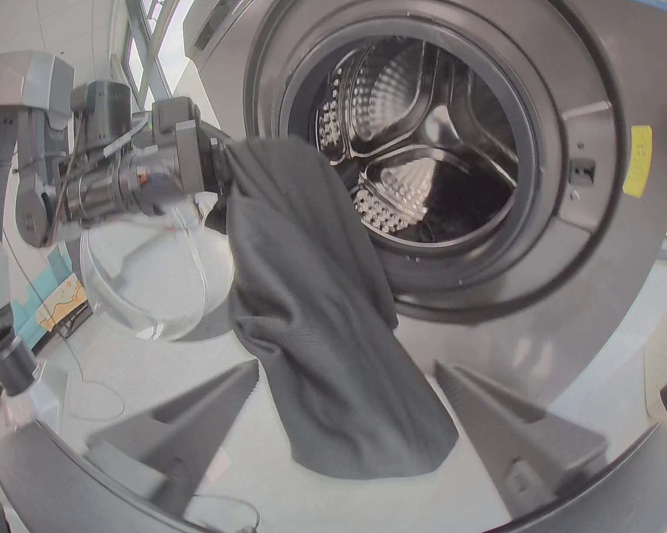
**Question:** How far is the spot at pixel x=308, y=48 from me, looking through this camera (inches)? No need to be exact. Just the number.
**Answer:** 7

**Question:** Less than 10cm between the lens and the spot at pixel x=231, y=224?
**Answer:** No

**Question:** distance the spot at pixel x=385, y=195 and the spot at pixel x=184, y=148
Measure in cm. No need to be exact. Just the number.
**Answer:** 53

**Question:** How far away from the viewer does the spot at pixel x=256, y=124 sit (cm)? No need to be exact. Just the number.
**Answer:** 29

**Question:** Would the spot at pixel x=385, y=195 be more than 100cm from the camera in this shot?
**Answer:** No

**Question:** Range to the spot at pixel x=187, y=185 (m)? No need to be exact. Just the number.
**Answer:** 0.13

